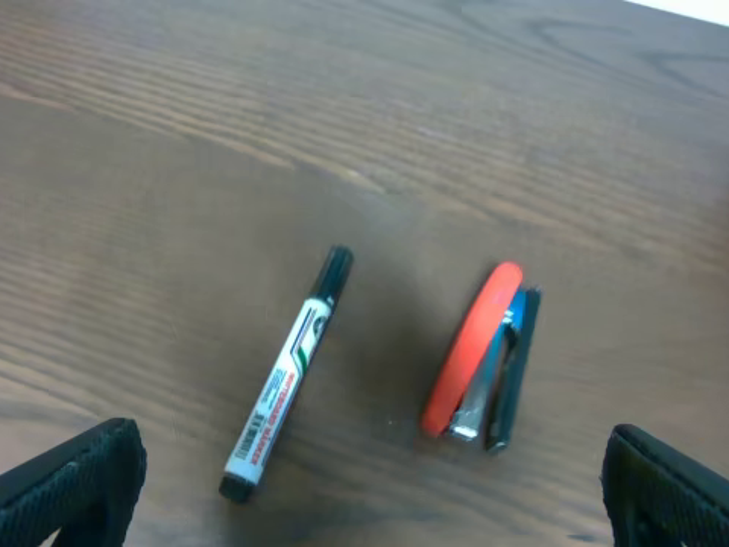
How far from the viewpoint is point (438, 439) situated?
0.239m

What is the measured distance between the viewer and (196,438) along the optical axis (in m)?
0.226

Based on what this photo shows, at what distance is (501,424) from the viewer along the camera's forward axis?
23.7 centimetres

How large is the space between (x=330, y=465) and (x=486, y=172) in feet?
0.726

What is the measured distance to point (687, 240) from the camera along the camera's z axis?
1.093 ft

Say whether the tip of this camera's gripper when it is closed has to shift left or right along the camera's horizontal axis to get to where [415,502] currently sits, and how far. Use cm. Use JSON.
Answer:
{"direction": "right", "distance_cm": 2.3}

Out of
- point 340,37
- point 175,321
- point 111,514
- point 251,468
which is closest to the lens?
point 111,514

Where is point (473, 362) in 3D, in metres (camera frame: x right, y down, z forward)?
(0.053, 0.044, 0.242)

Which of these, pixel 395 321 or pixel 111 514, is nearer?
pixel 111 514

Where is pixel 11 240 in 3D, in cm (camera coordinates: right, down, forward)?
(-19.3, -1.8, 26.9)

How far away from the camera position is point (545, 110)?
1.277 feet

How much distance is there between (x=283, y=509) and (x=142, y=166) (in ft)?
0.721

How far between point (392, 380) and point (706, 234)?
25.3cm

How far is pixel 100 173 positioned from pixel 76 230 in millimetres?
43

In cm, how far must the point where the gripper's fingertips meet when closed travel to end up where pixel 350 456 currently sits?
14.5

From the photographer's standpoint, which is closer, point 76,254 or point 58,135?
point 76,254

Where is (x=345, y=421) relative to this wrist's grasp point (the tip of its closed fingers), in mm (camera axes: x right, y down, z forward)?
(-9, 38, 144)

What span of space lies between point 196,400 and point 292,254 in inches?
3.78

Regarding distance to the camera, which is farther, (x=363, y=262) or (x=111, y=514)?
(x=363, y=262)

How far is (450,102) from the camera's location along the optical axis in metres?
0.379

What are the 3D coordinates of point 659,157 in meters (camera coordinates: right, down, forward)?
(0.228, -0.090, 0.376)

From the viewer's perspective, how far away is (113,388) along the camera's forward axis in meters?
0.233

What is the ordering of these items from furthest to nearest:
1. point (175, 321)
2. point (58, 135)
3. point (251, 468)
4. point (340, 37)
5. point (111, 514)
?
point (340, 37) > point (58, 135) > point (175, 321) > point (251, 468) > point (111, 514)

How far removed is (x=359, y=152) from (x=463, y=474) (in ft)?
0.698

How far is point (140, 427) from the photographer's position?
0.225 metres

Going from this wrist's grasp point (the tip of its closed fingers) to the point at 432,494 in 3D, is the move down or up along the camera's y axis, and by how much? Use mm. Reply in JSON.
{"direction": "down", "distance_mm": 68}

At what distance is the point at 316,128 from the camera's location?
0.345 metres
